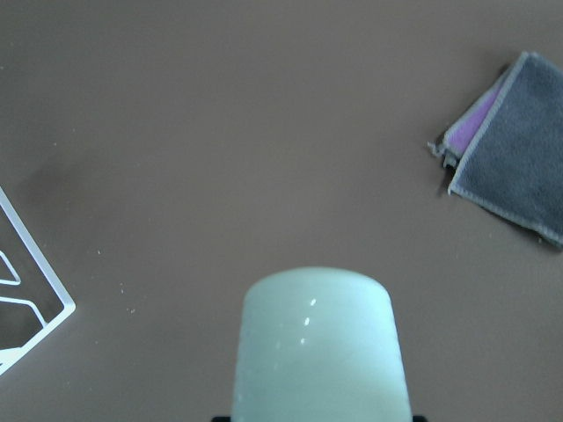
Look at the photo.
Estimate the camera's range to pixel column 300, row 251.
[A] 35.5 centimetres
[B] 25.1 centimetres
[A] 35.5 centimetres
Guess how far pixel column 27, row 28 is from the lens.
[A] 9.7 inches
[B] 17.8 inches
[B] 17.8 inches
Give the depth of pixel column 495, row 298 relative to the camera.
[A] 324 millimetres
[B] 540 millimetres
[A] 324 millimetres
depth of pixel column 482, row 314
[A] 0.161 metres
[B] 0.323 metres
[B] 0.323 metres
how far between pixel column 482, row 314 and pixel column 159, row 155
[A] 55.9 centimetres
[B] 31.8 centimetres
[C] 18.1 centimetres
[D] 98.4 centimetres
[B] 31.8 centimetres
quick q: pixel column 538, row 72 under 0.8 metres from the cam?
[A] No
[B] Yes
[B] Yes
